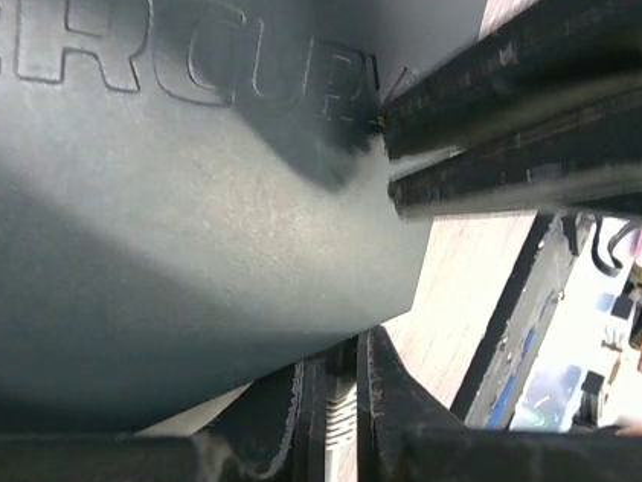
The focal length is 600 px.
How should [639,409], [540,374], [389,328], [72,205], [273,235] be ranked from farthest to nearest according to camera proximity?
[639,409] → [540,374] → [389,328] → [273,235] → [72,205]

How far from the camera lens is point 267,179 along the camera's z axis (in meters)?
0.095

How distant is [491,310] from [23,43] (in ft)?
0.912

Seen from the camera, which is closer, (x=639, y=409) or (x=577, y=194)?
(x=577, y=194)

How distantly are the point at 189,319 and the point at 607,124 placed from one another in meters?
0.064

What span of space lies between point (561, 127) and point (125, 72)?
0.056 metres

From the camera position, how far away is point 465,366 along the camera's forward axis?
0.301 meters

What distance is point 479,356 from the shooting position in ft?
1.108

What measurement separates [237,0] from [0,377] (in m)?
0.055

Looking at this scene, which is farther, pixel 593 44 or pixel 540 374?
pixel 540 374

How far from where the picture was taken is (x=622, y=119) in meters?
0.074

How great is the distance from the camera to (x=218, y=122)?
0.084m

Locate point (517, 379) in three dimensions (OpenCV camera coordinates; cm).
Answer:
(13.6, 9.5, 40.3)

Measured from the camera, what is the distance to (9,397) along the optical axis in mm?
72

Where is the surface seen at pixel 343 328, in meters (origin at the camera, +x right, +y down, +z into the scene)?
(0.005, 0.018, 0.125)

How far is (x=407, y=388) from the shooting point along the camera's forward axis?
96 millimetres

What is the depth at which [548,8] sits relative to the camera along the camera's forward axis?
0.261ft

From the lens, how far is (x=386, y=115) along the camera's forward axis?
10.4 cm

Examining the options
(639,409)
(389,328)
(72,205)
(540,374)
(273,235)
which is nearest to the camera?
(72,205)

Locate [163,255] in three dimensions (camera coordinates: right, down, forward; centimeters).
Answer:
(-2.1, 0.2, 8.3)

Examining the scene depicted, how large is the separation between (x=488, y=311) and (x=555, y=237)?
103 mm

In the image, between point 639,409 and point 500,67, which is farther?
point 639,409
